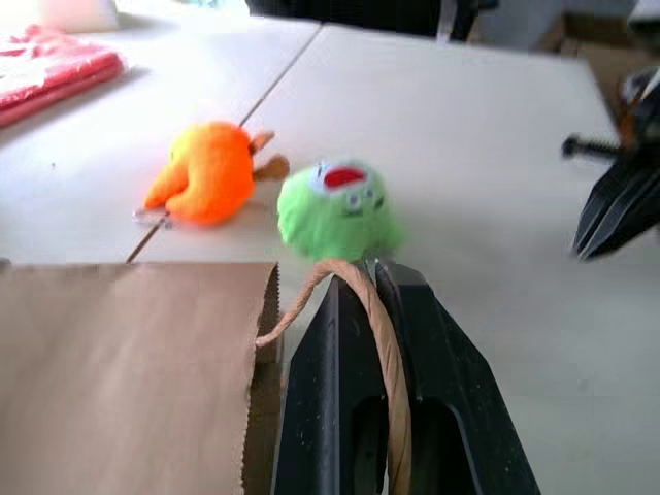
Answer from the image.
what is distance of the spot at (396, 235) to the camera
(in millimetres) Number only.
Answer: 292
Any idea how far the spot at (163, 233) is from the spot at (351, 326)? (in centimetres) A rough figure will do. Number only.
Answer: 26
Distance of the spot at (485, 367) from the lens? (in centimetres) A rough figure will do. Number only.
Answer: 7
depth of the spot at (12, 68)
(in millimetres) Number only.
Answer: 415
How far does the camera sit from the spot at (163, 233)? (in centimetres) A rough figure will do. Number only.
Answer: 30
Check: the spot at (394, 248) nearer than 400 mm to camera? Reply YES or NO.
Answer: YES
